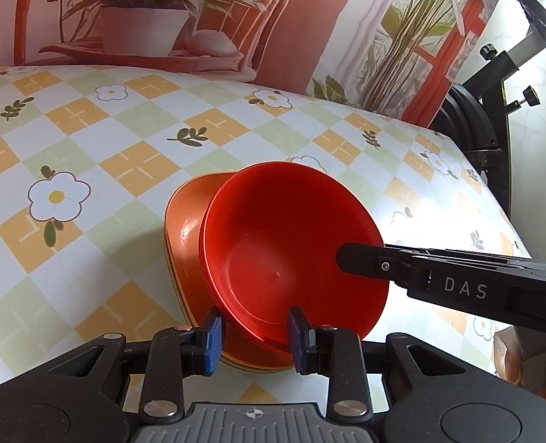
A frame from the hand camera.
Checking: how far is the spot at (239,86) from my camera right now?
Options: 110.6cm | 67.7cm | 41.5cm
41.5cm
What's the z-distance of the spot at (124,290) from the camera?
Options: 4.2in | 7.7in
7.7in
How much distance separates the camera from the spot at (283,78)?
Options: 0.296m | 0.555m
0.555m
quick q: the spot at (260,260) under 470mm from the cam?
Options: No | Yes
Yes
